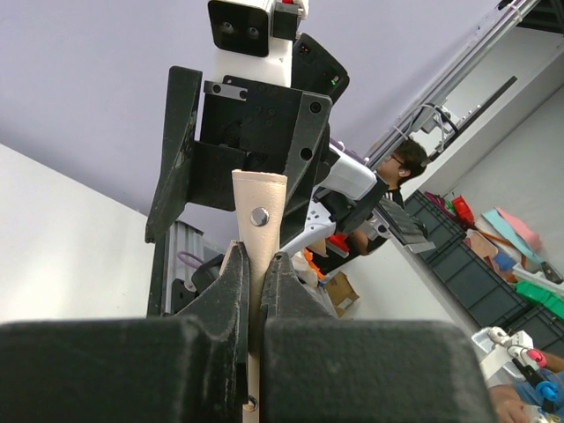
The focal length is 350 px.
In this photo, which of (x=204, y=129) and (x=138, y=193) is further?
(x=138, y=193)

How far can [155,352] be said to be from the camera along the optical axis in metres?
0.031

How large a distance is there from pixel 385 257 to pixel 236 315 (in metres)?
2.848

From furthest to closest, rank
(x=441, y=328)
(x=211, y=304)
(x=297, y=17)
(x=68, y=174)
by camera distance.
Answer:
1. (x=68, y=174)
2. (x=297, y=17)
3. (x=211, y=304)
4. (x=441, y=328)

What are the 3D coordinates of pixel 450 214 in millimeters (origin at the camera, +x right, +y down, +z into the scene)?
(1222, -9, 2522)

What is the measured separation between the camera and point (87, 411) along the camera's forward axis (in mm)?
28

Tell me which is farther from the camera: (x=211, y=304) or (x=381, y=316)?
(x=381, y=316)

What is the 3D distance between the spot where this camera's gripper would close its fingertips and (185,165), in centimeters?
12.0

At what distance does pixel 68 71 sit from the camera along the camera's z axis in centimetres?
62.4

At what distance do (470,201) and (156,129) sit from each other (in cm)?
262.5

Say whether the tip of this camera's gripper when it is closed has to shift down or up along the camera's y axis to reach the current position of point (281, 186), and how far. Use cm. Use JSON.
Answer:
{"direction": "up", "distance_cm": 2.9}

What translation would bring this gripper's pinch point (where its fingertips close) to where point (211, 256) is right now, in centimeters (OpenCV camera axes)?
(-17.2, 8.2, 69.3)

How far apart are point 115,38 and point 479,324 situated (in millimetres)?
2272

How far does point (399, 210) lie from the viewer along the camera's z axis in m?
0.909

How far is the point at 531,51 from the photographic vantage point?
2.616 metres

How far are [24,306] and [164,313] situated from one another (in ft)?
0.690

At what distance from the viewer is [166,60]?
0.650m

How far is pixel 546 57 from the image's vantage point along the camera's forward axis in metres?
2.507

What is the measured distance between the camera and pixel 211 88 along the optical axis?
24.9 cm

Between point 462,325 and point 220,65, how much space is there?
234.7 cm

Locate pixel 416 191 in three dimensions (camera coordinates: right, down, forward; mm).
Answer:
(1079, -197, 2813)

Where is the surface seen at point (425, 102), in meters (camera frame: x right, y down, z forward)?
(0.323, -0.259, 0.787)

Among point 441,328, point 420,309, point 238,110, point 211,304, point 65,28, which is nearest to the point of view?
point 441,328

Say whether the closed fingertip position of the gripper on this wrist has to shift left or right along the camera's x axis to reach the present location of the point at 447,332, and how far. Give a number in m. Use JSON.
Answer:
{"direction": "right", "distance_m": 0.022}

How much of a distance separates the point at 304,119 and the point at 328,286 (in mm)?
2766

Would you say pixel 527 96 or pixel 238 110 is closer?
pixel 238 110

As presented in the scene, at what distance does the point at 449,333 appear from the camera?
0.107 ft
